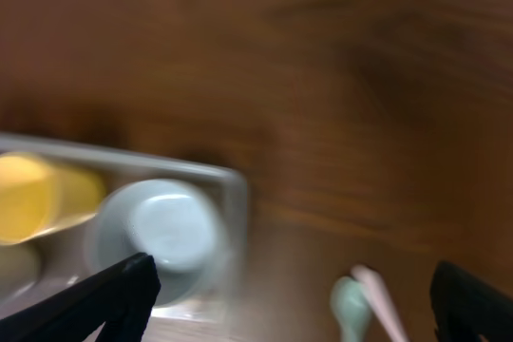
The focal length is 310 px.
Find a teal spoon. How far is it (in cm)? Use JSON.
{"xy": [351, 307], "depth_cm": 35.2}
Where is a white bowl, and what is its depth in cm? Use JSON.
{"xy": [158, 219], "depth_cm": 33.1}
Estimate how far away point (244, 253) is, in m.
0.357
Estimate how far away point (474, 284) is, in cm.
7.6
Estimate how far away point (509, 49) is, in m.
0.384
